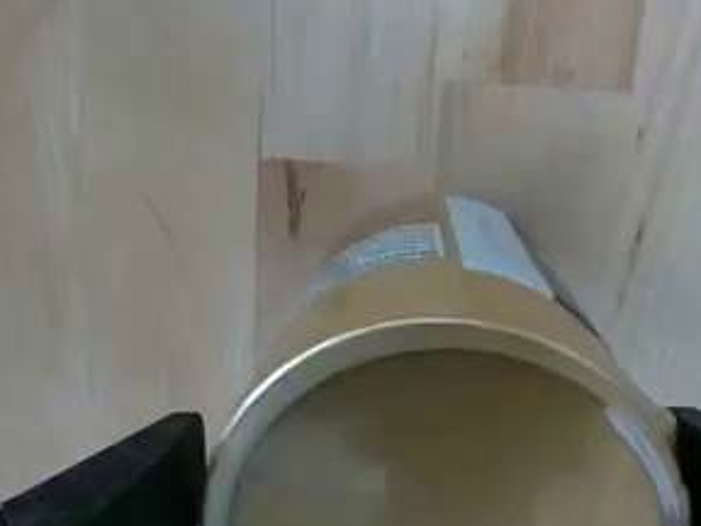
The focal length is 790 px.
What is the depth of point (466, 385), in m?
0.091
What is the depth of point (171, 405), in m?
0.215
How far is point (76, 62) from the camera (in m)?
0.192
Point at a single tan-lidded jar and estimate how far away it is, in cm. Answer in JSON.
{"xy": [436, 500], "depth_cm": 9.5}
